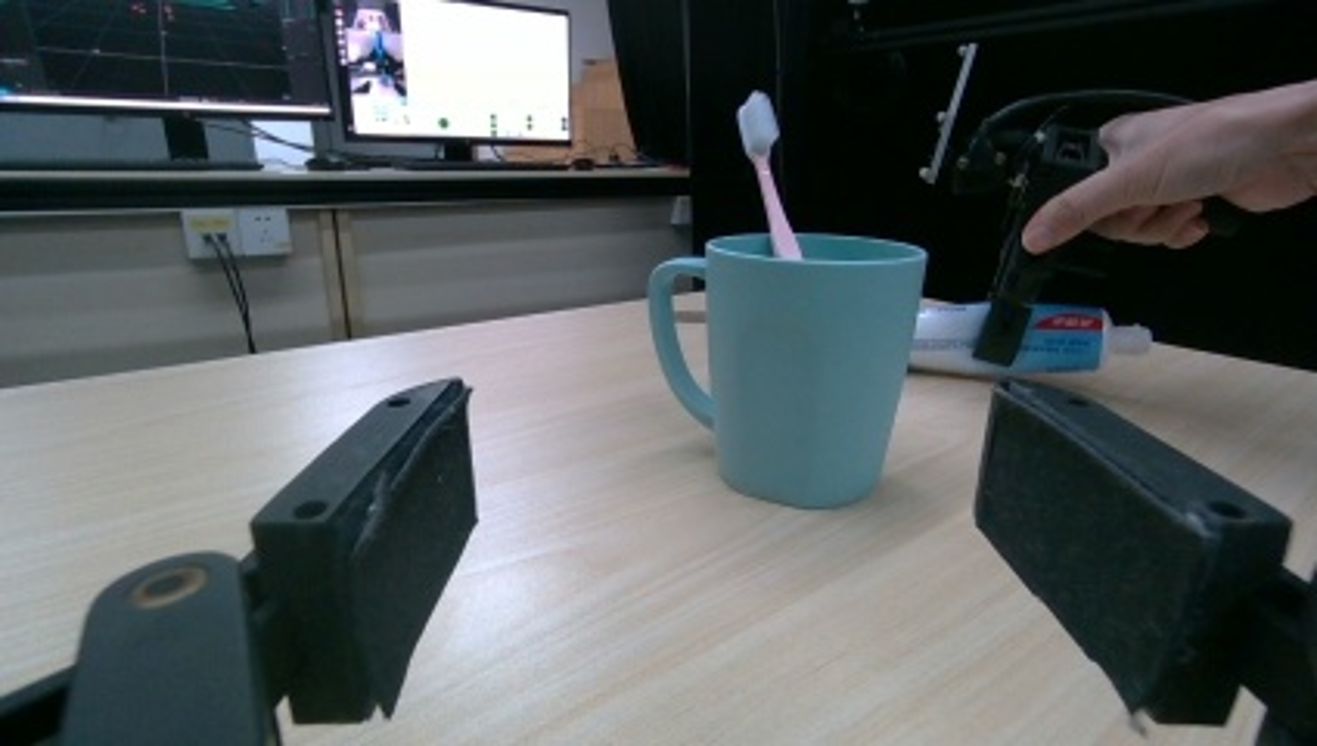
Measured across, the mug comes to 10.8 cm.
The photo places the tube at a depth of 40.4 cm.
